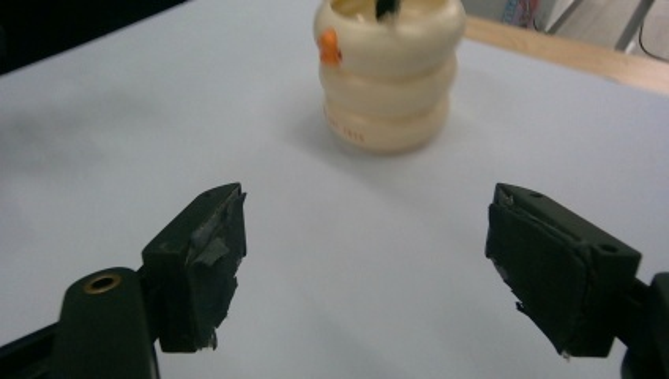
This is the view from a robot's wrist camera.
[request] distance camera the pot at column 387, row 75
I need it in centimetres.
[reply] The camera is separated from the pot at column 387, row 75 by 21 centimetres.
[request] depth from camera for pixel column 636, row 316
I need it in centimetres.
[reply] Relative to the camera, pixel column 636, row 316 sits at a depth of 6 centimetres.
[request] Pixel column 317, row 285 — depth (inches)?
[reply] From where the picture was taken, pixel column 317, row 285 is about 8 inches away.
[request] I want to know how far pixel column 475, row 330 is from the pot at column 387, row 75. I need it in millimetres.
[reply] Going straight from pixel column 475, row 330 to the pot at column 387, row 75 covers 155 millimetres.
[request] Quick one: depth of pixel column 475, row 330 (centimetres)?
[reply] Along the camera's viewing axis, pixel column 475, row 330 is 18 centimetres out.
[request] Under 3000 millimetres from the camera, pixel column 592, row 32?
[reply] Yes
